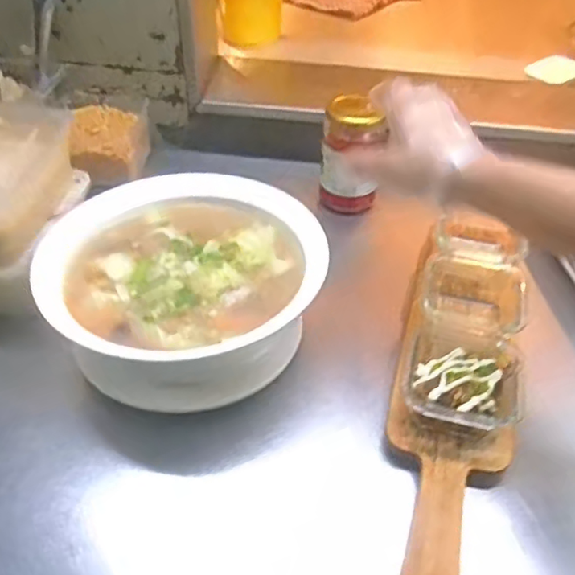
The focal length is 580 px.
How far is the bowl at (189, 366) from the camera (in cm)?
50.7
